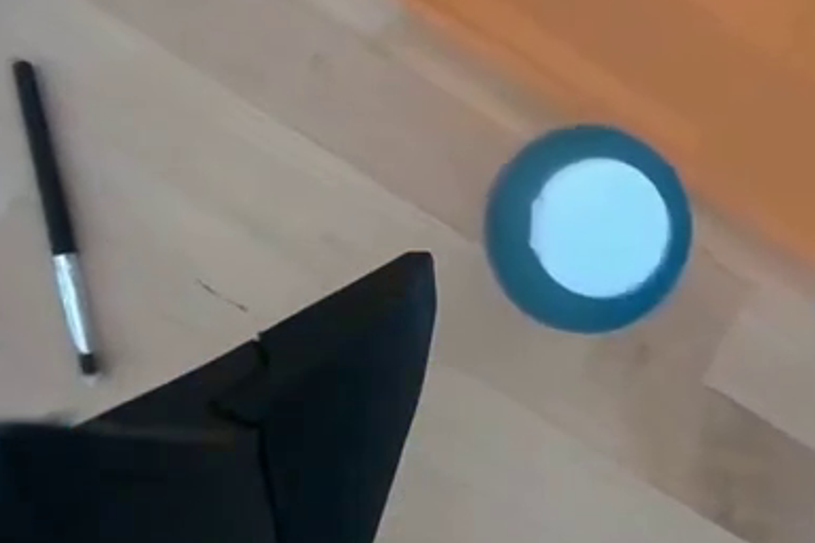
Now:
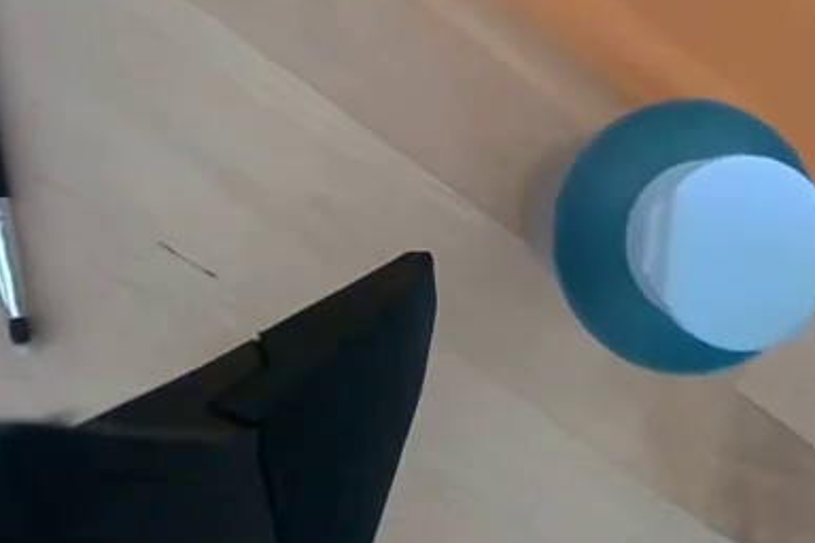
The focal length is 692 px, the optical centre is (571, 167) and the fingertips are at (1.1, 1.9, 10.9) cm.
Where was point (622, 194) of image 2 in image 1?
[527, 197]
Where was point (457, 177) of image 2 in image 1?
[443, 210]
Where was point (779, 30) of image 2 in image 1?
[718, 67]
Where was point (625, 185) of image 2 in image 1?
[531, 191]
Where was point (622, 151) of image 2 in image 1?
[533, 166]
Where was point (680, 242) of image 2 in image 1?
[551, 222]
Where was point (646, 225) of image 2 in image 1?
[529, 213]
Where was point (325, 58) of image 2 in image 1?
[329, 118]
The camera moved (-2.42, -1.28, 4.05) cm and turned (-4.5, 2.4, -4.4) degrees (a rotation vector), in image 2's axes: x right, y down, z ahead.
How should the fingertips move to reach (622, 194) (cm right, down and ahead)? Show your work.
Same point in image 1: (527, 197)
Lens distortion: small
Without the rotation = (527, 197) rotated by (4.5, -2.4, 4.4) degrees = (498, 138)
Shift in x = 498 − 622 = -124 px
Pixels from centre = 498 − 571 = -73 px
Depth = (focal length × move right − pixels from centre × move ahead) / shift = (692 × (-2.42) − (-73) × 4.05) / (-124) = (-1674.64 − (-295.65)) / (-124) = -1378.99 / (-124) = 11.1 cm
Right of the camera = (x − centre x) × depth / focal length = (622 − 571) × 11.1 / 692 = 0.8 cm
Down from the camera = (y − centre y) × depth / focal length = (194 − 167) × 11.1 / 692 = 0.4 cm
From the fingertips = (right, down, depth) − fingertips = (0.8, 0.4, 11.1) − (1.1, 1.9, 10.9) = (-0.3, -1.5, 0.2) cm
Between the fingers? maybe
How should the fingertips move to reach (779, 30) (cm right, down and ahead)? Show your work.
Same point in image 1: (718, 67)
Lens distortion: small
Without the rotation = (718, 67) rotated by (4.5, -2.4, 4.4) degrees = (699, 22)
Shift in x = 699 − 779 = -80 px
Pixels from centre = 699 − 571 = 128 px
Depth = (focal length × move right − pixels from centre × move ahead) / shift = (692 × (-2.42) − 128 × 4.05) / (-80) = (-1674.64 − 518.4) / (-80) = -2193.04 / (-80) = 27.4 cm
Right of the camera = (x − centre x) × depth / focal length = (779 − 571) × 27.4 / 692 = 8.2 cm
Down from the camera = (y − centre y) × depth / focal length = (30 − 167) × 27.4 / 692 = -5.4 cm
From the fingertips = (right, down, depth) − fingertips = (8.2, -5.4, 27.4) − (1.1, 1.9, 10.9) = (7.1, -7.3, 16.5) cm
Between the fingers? no
